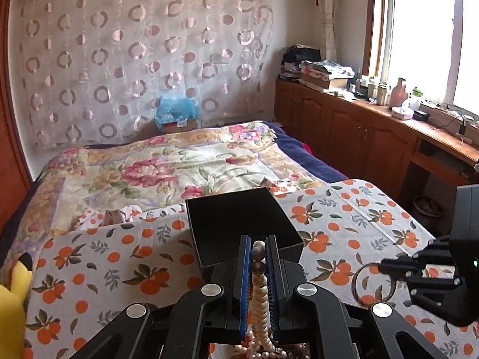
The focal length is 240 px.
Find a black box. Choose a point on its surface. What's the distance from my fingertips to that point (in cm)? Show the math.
Where the fingertips would meet: pixel (257, 245), depth ≈ 13.1 cm
Black box: pixel (218, 219), depth ≈ 36.1 cm
Forward = object depth - fingertip depth = 36.1 - 13.1 = 23.0 cm
Right of the fingertips ≈ -6.0 cm
Down from the fingertips ≈ 2.1 cm
Total distance = √(forward² + right² + down²) = √(23.0² + (-6.0)² + 2.1²) = 23.9 cm
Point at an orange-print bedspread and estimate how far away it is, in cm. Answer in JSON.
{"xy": [91, 274], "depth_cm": 26.5}
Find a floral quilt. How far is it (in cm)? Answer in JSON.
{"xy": [161, 171], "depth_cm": 106.3}
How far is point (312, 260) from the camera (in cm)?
32.8
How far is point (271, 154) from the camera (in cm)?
127.4
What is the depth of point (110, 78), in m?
1.546
